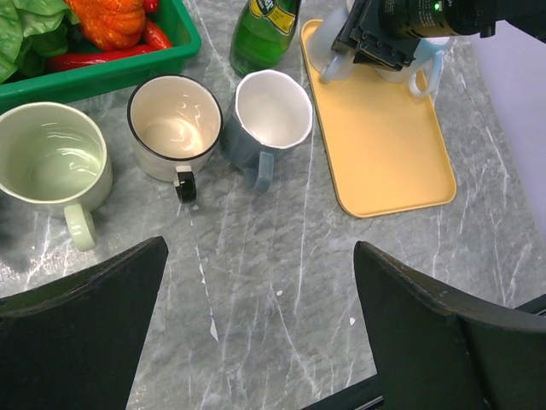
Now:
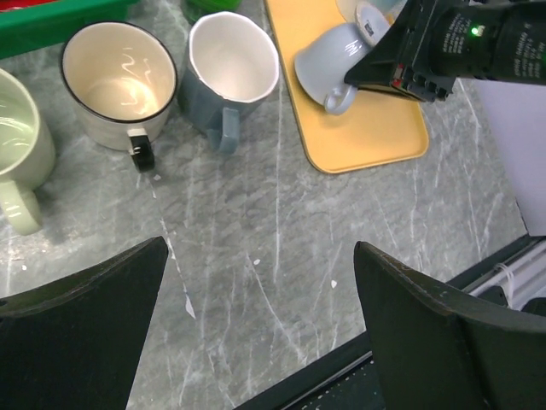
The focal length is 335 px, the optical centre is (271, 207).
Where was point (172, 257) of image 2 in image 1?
[202, 281]
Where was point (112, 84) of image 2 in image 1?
[165, 124]
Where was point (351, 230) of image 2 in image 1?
hidden
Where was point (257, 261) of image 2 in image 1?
[279, 292]
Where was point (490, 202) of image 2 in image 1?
[518, 252]
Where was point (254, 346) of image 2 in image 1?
[271, 374]
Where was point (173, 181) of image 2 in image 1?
[209, 212]
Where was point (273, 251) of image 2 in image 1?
[295, 284]
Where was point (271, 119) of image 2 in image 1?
[303, 160]
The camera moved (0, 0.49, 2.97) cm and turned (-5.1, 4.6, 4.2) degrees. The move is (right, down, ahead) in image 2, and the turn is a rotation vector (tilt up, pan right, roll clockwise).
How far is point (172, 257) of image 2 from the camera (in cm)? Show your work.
In image 1: (202, 281)
Lens distortion: small
Without the rotation = (202, 281) rotated by (5.1, -4.6, -4.2) degrees = (179, 257)
Disparity in x = 179 − 172 = 7 px, too small to triangulate
Depth ≈ 34.5 cm
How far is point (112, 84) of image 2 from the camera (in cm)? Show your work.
In image 1: (165, 124)
Lens distortion: small
Without the rotation = (165, 124) rotated by (5.1, -4.6, -4.2) degrees = (124, 98)
Disparity in y = 98 − 84 = 14 px
Pixels from centre = 98 − 207 = -109 px
Depth = (focal length × move down − pixels from centre × move ahead) / disparity = (335 × 0.49 − (-109) × 2.97) / 14 = (164.15 − (-323.73)) / 14 = 487.88 / 14 = 34.8 cm
